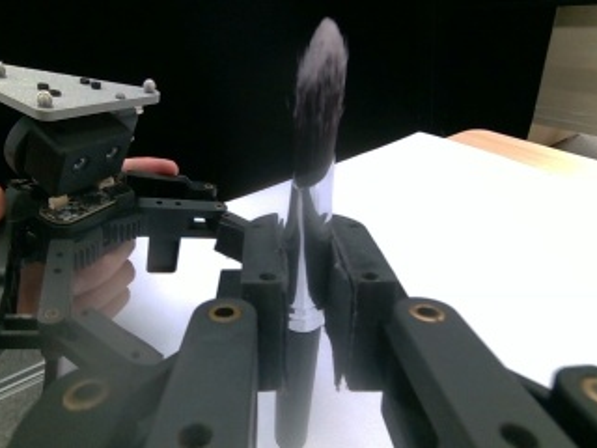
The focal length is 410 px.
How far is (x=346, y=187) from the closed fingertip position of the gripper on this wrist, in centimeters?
37.6

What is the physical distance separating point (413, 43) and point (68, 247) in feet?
3.221

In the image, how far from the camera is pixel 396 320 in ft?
0.225

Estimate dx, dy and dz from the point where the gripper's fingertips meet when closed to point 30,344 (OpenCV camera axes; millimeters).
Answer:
(-96, 37, 25)

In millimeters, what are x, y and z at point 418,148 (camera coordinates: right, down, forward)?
(156, -99, 542)

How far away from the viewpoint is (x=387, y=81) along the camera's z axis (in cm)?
97.6

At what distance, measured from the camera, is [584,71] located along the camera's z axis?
1360mm

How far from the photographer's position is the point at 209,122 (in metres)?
0.821

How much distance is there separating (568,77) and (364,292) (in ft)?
5.498

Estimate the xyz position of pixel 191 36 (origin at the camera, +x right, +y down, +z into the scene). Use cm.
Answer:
(-20.4, -35.6, 75.2)

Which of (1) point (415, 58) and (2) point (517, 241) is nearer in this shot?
(2) point (517, 241)

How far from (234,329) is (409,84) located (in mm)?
1048

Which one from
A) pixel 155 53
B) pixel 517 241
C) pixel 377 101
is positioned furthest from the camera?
pixel 377 101

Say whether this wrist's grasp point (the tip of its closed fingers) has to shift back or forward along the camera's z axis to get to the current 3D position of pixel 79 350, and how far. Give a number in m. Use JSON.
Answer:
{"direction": "forward", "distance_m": 0.021}

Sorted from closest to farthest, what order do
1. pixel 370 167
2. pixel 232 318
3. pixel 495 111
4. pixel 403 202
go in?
1. pixel 232 318
2. pixel 403 202
3. pixel 370 167
4. pixel 495 111

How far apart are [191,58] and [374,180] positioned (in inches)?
19.05

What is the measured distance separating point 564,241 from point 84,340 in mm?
358

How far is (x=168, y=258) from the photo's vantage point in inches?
9.26

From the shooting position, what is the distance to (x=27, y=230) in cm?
17.7

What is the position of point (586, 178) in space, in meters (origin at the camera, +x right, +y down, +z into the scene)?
(0.310, -0.049, 0.461)

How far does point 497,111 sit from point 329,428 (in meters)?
1.151

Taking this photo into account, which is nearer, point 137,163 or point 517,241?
point 137,163

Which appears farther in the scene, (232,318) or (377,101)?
(377,101)

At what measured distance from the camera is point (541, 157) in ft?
1.700

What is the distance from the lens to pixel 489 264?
0.335 meters

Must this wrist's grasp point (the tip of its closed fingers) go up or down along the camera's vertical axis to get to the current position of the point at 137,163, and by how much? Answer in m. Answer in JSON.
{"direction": "up", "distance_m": 0.043}

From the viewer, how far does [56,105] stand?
158 millimetres
